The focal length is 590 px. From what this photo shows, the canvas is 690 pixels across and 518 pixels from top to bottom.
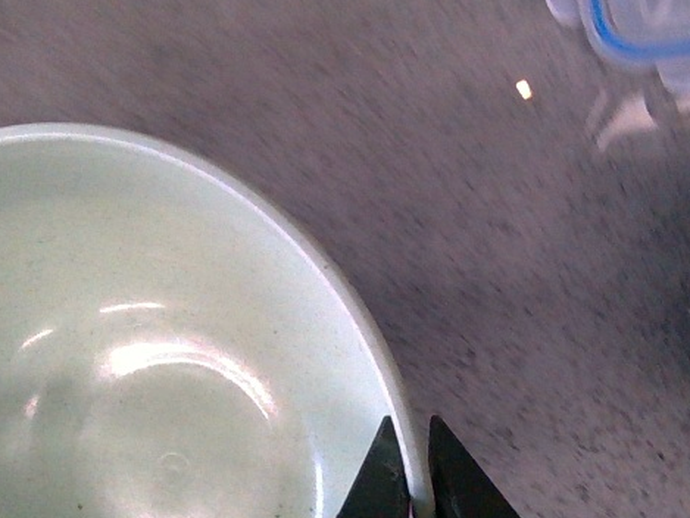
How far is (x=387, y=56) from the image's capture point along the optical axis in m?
0.238

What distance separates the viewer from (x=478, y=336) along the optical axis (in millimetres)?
202

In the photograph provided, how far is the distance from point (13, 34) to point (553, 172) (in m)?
0.248

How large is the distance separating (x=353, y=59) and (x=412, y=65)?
0.079ft

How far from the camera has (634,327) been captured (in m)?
0.193

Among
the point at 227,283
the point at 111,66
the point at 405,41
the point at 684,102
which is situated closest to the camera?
the point at 227,283

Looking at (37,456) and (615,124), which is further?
(615,124)

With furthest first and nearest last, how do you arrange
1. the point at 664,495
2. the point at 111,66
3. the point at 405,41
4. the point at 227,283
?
the point at 111,66, the point at 405,41, the point at 664,495, the point at 227,283

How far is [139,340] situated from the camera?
0.476 ft

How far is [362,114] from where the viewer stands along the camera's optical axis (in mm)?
234

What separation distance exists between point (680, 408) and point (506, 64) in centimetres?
13.7

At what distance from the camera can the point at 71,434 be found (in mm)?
145

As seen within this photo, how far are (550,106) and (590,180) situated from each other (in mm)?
32

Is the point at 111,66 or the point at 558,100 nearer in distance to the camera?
the point at 558,100

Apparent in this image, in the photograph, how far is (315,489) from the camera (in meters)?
0.134

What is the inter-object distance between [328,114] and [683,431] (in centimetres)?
16.9

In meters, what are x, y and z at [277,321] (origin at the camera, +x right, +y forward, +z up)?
(-0.015, 0.130, -0.014)

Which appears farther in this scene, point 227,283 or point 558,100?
point 558,100

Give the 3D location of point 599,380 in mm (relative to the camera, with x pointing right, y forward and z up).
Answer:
(84, 191, -40)

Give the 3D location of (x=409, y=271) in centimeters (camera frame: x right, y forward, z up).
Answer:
(2.4, 21.3, -0.5)

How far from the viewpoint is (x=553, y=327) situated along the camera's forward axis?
0.198 m

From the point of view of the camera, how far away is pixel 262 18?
0.834ft
